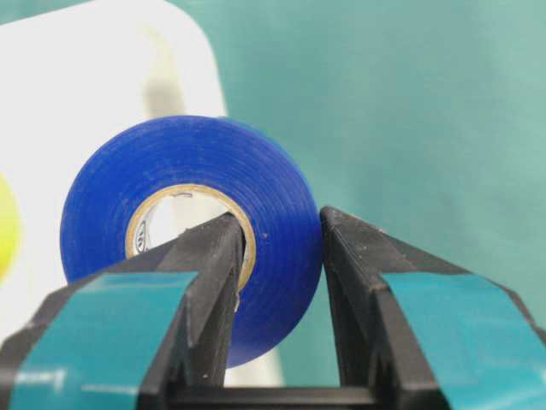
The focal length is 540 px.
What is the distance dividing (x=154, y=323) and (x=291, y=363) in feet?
0.51

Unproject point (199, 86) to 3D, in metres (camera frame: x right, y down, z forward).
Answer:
(-0.029, -0.047, 0.216)

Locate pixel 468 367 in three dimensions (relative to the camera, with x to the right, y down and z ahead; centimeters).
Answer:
(2.4, 2.0, 6.8)

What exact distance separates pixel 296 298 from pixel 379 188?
3.62 inches

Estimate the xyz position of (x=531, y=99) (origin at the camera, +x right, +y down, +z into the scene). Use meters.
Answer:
(0.103, -0.042, 0.216)

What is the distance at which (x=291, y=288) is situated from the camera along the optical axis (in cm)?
14.5

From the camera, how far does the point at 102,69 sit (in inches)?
9.39

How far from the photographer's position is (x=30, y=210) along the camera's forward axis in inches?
9.61

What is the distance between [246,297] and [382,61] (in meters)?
0.13

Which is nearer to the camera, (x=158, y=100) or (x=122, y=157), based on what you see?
(x=122, y=157)

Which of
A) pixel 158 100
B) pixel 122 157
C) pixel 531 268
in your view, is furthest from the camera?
pixel 158 100

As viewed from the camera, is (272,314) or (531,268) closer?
(272,314)

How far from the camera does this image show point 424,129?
0.729ft

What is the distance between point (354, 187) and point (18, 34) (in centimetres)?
15.5

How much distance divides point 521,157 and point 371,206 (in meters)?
0.06

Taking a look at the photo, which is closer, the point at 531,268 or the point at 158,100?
the point at 531,268

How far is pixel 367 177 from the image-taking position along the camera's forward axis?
0.736ft

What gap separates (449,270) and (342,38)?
0.15 meters

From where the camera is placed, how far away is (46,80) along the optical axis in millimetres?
238

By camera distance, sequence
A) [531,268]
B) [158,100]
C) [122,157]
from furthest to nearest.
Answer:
[158,100], [531,268], [122,157]

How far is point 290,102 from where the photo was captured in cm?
23.1

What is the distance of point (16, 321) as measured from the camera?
0.800 ft

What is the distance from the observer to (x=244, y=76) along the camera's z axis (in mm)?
235
